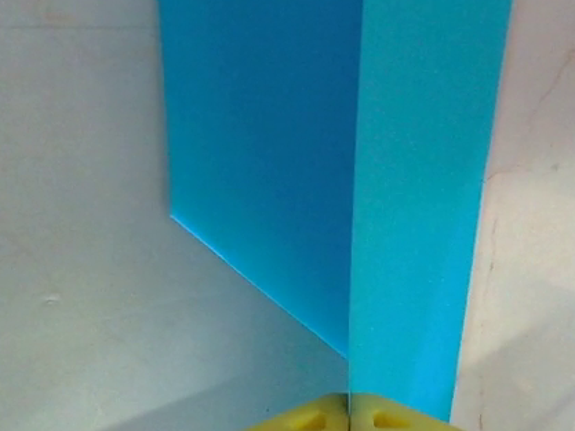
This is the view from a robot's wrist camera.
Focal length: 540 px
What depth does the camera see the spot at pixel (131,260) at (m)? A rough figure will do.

0.10

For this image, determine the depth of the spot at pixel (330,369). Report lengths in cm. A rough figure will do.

14

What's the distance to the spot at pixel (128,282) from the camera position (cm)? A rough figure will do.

10

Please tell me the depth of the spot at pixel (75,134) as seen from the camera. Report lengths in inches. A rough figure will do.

3

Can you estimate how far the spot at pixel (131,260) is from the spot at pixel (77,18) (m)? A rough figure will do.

0.04

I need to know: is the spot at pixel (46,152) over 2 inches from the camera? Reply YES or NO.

YES

